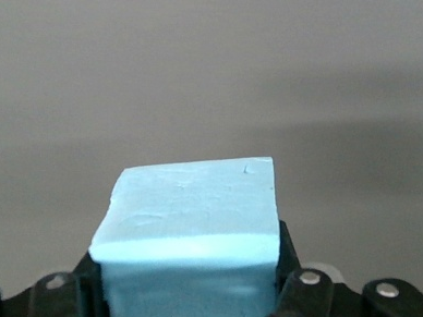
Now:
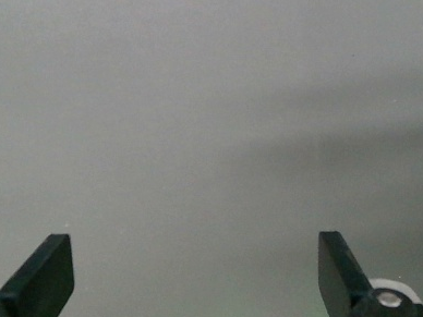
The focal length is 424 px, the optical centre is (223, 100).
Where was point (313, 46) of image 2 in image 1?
[134, 77]
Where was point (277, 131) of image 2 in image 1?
[90, 186]
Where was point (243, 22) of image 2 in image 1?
[39, 37]
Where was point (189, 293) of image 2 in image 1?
out of view
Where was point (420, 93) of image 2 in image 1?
[282, 152]
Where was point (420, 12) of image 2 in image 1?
[282, 41]
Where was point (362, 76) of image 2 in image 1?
[202, 124]
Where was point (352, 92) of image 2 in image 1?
[189, 143]
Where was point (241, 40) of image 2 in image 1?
[37, 62]
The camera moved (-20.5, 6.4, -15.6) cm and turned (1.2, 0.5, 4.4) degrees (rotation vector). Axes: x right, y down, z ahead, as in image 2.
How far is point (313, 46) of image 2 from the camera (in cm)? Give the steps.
Same point in image 1: (134, 77)
Lens distortion: small
Corrected for the turn = (134, 77) rotated by (-1.2, -0.5, -4.4) degrees = (129, 93)
Disparity in x = 129 - 313 = -184 px
Pixels from centre = 129 - 223 = -94 px
Depth = (focal length × move right - pixels from centre × move ahead) / disparity = (424 × (-20.5) - (-94) × (-15.6)) / (-184) = (-8692 - 1466.4) / (-184) = -10158.4 / (-184) = 55.2 cm
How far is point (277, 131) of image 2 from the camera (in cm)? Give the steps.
Same point in image 1: (90, 186)
Lens distortion: small
Corrected for the turn = (90, 186) rotated by (-1.2, -0.5, -4.4) degrees = (93, 206)
Disparity in x = 93 - 277 = -184 px
Pixels from centre = 93 - 223 = -130 px
Depth = (focal length × move right - pixels from centre × move ahead) / disparity = (424 × (-20.5) - (-130) × (-15.6)) / (-184) = (-8692 - 2028) / (-184) = -10720 / (-184) = 58.3 cm
